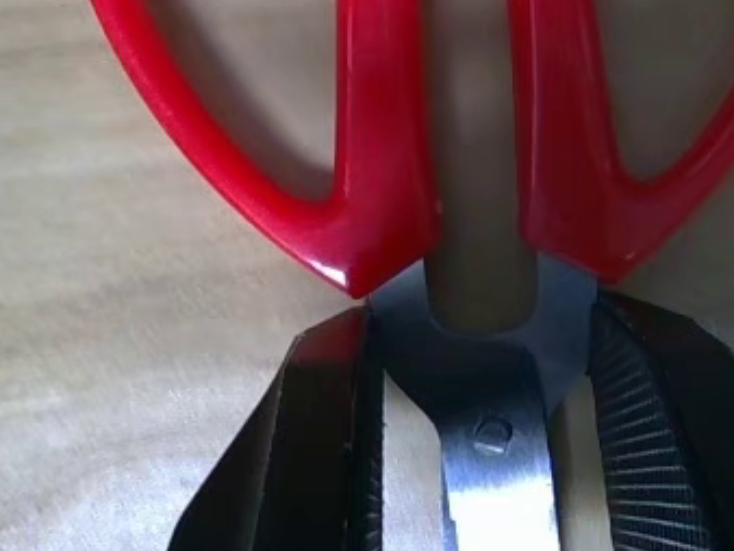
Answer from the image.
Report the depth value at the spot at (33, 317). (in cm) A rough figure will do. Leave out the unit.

11

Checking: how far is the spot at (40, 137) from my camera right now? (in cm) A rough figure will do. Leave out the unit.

11

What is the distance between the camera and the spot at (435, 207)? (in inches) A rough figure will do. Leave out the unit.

4

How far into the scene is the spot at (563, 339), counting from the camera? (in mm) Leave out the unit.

104

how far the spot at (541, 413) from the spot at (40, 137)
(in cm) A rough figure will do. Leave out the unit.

7

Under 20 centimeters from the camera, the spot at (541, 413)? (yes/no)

Yes.

